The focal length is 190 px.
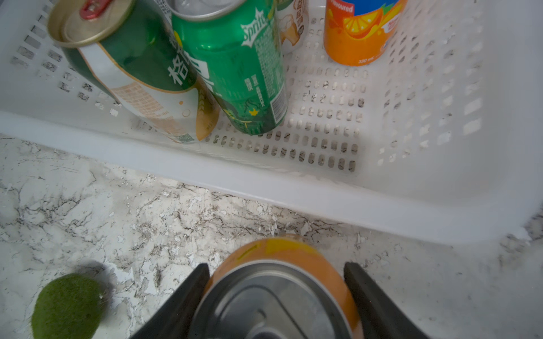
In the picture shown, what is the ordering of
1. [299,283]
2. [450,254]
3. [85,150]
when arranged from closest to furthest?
1. [299,283]
2. [85,150]
3. [450,254]

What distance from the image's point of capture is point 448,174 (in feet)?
0.299

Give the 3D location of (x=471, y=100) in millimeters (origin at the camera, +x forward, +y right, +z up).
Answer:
(91, 95, 31)

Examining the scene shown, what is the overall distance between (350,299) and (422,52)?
0.537 feet

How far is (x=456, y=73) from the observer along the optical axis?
4.09 inches

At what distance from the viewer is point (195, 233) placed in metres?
0.188

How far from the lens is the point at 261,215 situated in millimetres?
183

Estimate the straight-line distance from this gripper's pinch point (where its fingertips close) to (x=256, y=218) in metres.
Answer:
0.090

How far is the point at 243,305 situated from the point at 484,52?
0.149m

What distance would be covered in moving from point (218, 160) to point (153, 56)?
83 millimetres

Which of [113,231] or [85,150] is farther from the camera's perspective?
[113,231]

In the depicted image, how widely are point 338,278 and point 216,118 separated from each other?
17.4 centimetres

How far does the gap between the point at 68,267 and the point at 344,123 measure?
1.047ft

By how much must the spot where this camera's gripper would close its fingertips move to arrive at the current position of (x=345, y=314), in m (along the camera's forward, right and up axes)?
(-0.030, 0.024, 0.004)

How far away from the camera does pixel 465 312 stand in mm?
142

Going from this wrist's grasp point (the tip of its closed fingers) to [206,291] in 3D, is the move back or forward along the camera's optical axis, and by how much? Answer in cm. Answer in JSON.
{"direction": "back", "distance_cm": 2.1}

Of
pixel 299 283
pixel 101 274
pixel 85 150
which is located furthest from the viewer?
pixel 101 274

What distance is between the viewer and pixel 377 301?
7.0cm

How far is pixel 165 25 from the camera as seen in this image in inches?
4.77

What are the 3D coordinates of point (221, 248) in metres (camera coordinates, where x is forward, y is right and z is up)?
(0.181, -0.049, -0.071)

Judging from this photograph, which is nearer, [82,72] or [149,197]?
[82,72]

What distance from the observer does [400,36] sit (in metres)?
0.177

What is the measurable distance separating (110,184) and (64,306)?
0.356 feet

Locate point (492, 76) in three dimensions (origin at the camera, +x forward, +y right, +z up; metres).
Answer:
(0.083, 0.097, 0.038)

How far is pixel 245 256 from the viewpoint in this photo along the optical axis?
7.4 cm

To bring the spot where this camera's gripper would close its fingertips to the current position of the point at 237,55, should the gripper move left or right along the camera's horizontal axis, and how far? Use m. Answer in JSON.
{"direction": "left", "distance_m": 0.020}

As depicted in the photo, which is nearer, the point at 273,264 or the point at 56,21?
the point at 273,264
